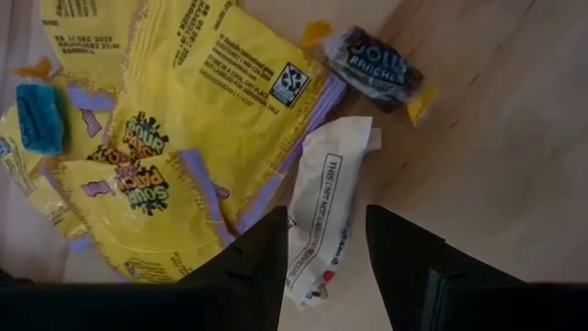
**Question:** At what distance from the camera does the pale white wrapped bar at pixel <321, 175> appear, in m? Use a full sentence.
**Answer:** Looking through the camera, the pale white wrapped bar at pixel <321, 175> is about 0.101 m away.

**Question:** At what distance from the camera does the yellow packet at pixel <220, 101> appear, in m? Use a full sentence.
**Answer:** Looking through the camera, the yellow packet at pixel <220, 101> is about 0.106 m away.

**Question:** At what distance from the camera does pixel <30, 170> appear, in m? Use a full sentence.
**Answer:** Looking through the camera, pixel <30, 170> is about 0.143 m away.

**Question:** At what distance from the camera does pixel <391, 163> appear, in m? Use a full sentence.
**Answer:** Looking through the camera, pixel <391, 163> is about 0.108 m away.

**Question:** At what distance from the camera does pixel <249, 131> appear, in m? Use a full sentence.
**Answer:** Looking through the camera, pixel <249, 131> is about 0.109 m away.

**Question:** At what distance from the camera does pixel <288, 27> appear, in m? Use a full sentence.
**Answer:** Looking through the camera, pixel <288, 27> is about 0.102 m away.

